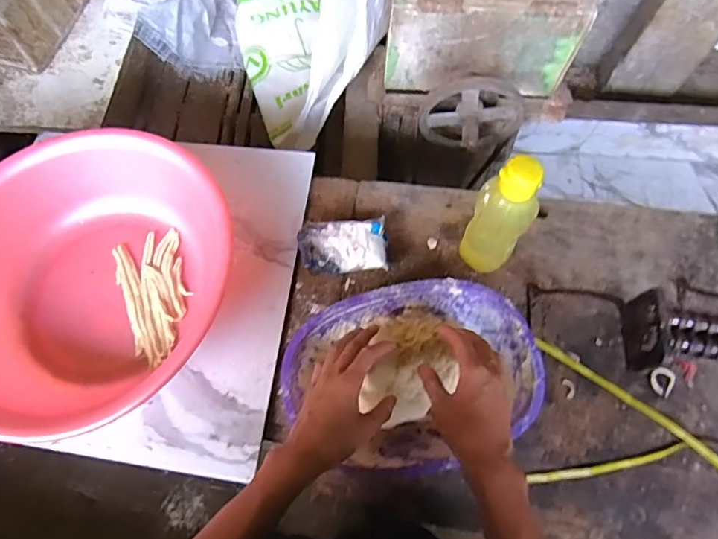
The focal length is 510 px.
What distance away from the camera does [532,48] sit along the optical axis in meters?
0.983

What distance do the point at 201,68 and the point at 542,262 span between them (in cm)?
109.0

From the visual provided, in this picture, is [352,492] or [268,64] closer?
[352,492]

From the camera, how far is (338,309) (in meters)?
0.659

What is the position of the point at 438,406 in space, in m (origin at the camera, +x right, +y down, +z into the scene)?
(0.079, 0.139, 0.534)

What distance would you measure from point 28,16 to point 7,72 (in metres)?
0.152

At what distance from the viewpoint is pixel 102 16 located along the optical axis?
48.15 inches

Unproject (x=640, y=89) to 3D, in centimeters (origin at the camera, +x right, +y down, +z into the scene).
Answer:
(99.2, -64.3, 187.4)

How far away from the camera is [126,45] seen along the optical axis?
121.0cm

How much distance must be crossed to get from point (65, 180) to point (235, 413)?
0.422m

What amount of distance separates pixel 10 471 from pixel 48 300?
94.0 centimetres

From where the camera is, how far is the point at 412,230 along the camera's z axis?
780 millimetres

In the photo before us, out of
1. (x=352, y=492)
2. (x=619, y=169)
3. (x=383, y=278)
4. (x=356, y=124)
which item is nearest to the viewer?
(x=352, y=492)

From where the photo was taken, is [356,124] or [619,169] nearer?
[356,124]

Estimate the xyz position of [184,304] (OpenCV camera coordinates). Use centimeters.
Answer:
(-25.0, 4.9, 70.7)

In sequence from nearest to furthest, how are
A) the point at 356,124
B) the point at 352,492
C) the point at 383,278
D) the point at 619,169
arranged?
1. the point at 352,492
2. the point at 383,278
3. the point at 356,124
4. the point at 619,169

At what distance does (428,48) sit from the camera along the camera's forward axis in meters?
0.992

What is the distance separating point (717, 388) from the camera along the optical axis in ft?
2.288

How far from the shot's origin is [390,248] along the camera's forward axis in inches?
30.05

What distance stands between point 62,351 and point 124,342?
0.281 ft

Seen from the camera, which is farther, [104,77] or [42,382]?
[104,77]

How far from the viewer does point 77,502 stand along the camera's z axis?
136.0cm

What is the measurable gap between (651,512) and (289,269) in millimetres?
540
